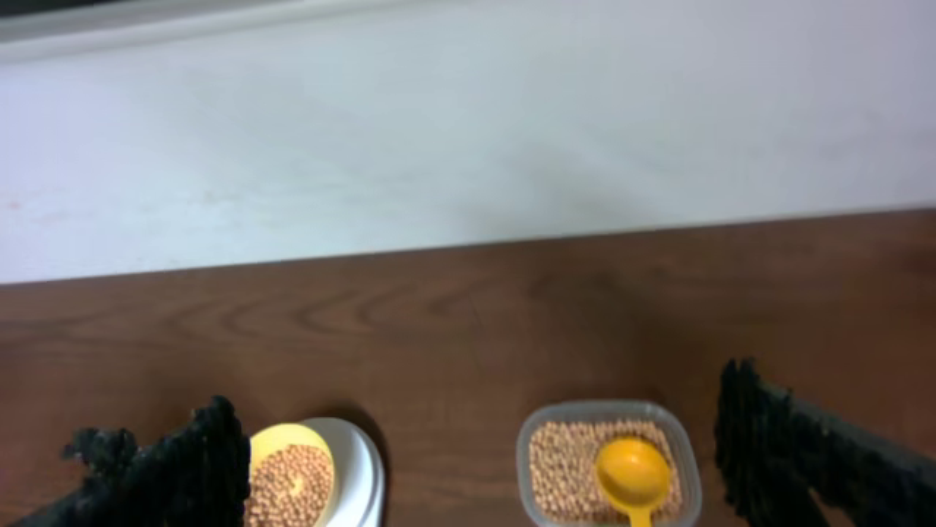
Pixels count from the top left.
<question>How far forward until the jaws are level with the glossy yellow scoop at (x=632, y=469) (cm)?</question>
<answer>About 25.6 centimeters.</answer>
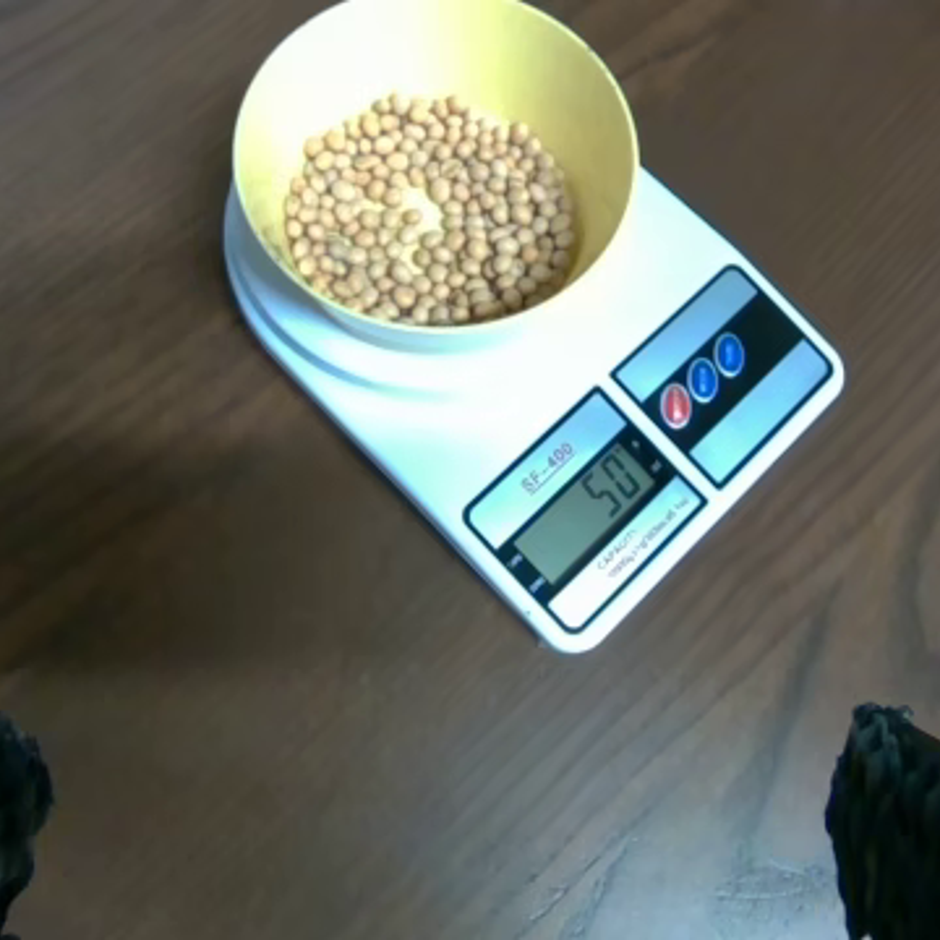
<question>How far forward until the jaws are level with the display at (x=604, y=494) (cm)?</question>
<answer>About 18.3 centimeters.</answer>
